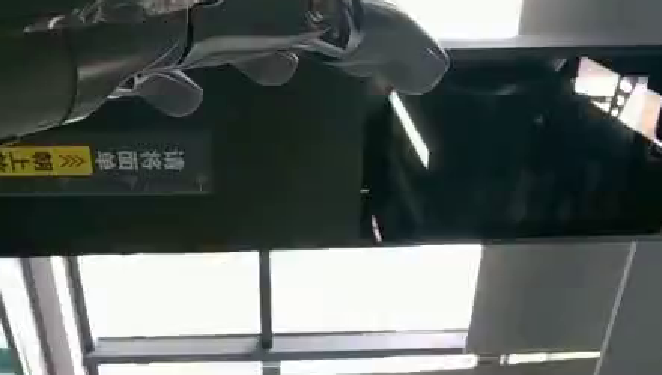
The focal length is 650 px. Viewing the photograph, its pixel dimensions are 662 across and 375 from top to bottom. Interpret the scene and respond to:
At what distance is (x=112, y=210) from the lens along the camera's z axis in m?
0.459

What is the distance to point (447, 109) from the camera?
18.38 inches

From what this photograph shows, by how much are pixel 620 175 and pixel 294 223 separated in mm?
245

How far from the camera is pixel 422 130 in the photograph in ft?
1.534

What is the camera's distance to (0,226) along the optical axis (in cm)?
45.5

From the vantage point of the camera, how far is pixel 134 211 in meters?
0.461

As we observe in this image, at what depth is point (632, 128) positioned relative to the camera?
1.606 ft

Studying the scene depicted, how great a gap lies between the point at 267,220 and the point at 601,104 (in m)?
0.252

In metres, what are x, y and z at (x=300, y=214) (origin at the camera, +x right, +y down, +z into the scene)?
(-0.024, 0.020, 0.471)

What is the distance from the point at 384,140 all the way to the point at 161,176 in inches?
6.30

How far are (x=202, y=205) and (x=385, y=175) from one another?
0.440ft

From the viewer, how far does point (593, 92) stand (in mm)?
479

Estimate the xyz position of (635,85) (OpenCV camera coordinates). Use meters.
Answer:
(0.213, -0.071, 0.481)

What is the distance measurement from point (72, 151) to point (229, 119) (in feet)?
0.369

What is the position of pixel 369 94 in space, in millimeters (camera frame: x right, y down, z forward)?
(24, -63, 451)

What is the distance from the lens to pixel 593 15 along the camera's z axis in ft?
7.923

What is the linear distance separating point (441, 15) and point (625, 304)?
142.3cm

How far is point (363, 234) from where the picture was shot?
1.578 feet
